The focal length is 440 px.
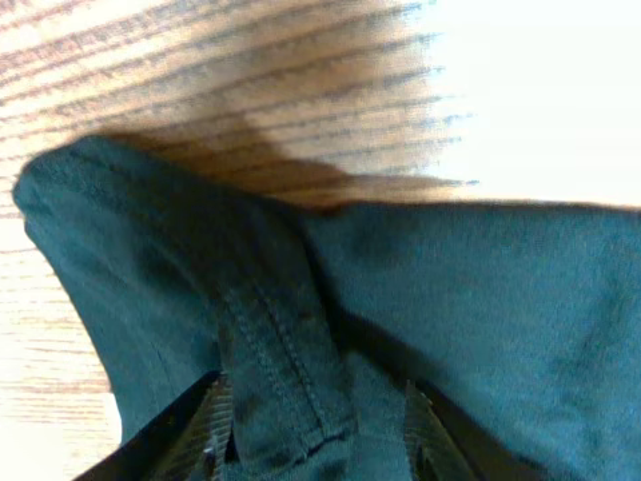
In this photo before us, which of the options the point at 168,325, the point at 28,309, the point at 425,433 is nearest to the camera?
the point at 425,433

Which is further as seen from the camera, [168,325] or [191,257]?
[168,325]

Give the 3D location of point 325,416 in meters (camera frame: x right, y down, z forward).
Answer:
(0.001, 0.046, 0.114)

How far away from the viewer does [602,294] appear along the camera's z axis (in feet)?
0.397

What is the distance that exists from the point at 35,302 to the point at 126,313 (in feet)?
0.143

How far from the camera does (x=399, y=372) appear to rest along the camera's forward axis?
0.140 metres

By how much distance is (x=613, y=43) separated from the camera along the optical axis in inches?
4.02

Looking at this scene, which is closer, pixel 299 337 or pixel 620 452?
pixel 299 337

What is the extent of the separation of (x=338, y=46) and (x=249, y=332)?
75 millimetres

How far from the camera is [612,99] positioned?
0.352 feet

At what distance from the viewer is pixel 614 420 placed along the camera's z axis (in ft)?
0.440

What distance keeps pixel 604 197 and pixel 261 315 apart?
98mm

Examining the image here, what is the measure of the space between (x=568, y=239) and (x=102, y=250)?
5.03 inches

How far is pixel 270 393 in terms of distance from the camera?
0.359 feet

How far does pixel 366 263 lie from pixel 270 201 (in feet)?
0.111

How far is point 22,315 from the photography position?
0.162 meters

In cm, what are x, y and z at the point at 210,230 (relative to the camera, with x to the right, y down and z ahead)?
(-2.9, -0.3, 11.3)

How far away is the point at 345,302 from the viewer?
13.2 centimetres

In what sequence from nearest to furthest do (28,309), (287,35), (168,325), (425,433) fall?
(425,433)
(287,35)
(168,325)
(28,309)

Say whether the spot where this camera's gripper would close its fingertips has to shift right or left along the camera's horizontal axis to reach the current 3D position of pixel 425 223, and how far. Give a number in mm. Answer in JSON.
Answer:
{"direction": "right", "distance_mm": 30}

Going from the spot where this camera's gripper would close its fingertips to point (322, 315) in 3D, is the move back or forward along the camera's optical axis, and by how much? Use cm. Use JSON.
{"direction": "forward", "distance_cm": 2.4}

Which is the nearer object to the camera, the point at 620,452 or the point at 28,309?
the point at 620,452

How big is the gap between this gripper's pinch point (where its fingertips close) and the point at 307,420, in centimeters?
2.2

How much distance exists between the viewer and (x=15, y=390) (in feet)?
0.595

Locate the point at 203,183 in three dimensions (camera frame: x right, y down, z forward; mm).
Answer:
(-33, -16, 122)

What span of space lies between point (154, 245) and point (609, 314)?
0.128 m

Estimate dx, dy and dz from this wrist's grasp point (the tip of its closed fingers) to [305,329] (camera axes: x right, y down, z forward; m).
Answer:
(-0.003, -0.011, 0.019)
